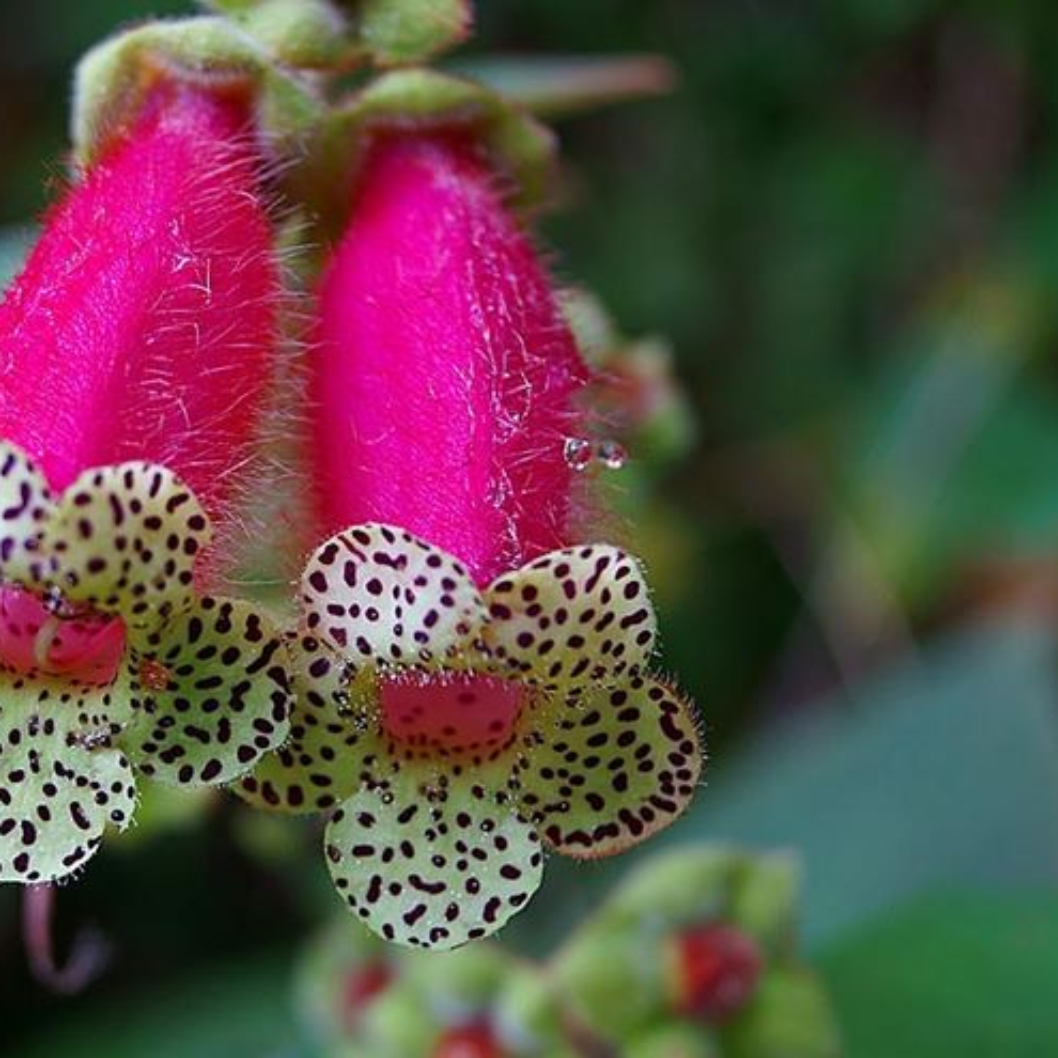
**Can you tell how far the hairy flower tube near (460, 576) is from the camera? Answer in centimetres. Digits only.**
12.7

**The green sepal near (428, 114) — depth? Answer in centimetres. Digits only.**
15.8

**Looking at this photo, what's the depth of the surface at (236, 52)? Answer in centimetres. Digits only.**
15.5

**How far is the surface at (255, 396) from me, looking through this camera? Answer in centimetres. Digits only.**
14.6

